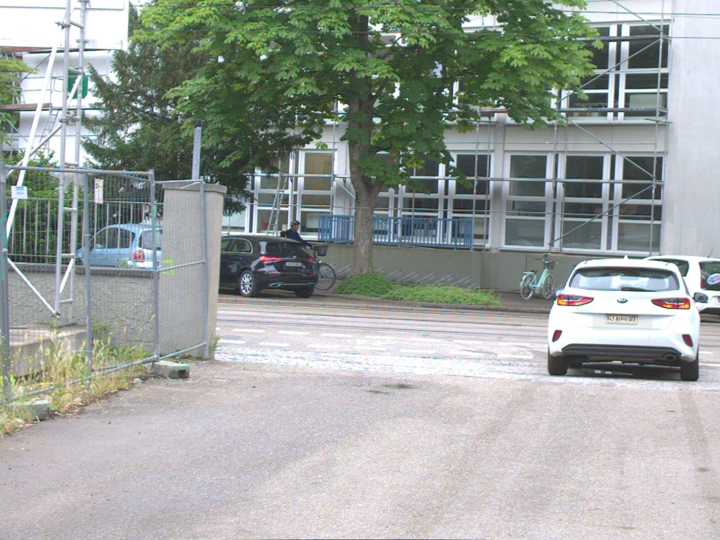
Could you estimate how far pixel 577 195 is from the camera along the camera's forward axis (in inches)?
1774

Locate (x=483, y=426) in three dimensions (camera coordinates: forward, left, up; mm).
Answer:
(12486, -1003, -1256)

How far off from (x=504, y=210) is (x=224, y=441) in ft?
118

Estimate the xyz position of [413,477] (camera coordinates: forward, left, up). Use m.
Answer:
(9.83, -0.34, -1.31)

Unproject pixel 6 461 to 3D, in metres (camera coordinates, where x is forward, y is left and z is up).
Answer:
(9.87, 2.27, -1.22)

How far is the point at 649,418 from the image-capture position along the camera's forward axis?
13.4m

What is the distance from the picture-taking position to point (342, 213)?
1885 inches

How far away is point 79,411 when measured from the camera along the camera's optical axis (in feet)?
40.2

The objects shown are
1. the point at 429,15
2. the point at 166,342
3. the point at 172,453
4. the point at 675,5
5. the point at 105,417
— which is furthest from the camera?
the point at 675,5

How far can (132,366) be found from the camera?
557 inches

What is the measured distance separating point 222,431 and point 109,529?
3.68m

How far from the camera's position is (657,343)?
1787 cm

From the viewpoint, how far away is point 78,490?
8882mm

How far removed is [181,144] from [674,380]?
2452cm

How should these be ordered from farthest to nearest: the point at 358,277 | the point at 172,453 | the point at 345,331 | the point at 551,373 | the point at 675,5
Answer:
the point at 675,5 → the point at 358,277 → the point at 345,331 → the point at 551,373 → the point at 172,453

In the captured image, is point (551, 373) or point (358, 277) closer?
point (551, 373)

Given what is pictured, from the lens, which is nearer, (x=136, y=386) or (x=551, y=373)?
(x=136, y=386)

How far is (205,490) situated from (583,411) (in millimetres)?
5392

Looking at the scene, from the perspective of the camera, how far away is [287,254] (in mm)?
35595

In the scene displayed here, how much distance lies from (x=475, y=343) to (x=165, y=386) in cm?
1012

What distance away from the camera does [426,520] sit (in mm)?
8370

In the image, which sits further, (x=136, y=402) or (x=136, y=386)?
(x=136, y=386)

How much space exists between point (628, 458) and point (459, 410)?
2.91 meters
